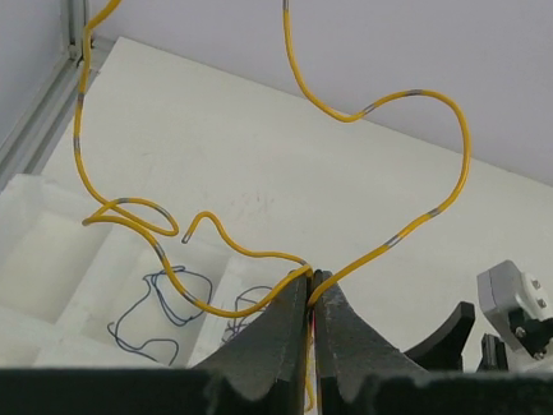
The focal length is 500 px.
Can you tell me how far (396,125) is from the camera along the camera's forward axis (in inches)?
33.21

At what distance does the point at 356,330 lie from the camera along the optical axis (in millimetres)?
95

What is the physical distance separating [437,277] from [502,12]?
374 mm

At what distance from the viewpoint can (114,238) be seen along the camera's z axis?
1.684 ft

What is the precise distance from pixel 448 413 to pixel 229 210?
0.64 m

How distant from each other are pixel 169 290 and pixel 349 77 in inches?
17.01

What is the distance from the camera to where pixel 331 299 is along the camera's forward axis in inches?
4.53

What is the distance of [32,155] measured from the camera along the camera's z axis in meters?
0.65

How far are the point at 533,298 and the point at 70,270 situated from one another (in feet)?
1.55

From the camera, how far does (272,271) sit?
1.957ft

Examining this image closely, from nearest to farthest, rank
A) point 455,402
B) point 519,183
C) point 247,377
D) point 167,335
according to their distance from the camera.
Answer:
point 455,402 < point 247,377 < point 167,335 < point 519,183

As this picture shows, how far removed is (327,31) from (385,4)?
0.09 metres

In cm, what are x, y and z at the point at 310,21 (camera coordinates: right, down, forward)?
(5.0, -26.5, 71.8)

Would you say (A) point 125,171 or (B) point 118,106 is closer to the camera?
(A) point 125,171

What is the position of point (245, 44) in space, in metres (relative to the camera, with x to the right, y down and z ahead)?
(-0.045, -0.245, 0.766)

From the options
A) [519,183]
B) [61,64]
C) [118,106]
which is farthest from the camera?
[519,183]

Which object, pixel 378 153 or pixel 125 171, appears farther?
pixel 378 153

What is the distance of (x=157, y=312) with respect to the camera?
0.56 m

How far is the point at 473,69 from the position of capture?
2.408 ft

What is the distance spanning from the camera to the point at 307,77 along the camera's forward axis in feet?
2.61

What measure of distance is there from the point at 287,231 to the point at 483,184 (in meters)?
0.39

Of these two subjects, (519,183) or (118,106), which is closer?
(118,106)

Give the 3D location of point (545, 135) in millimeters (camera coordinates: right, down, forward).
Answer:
(453, -121, 809)
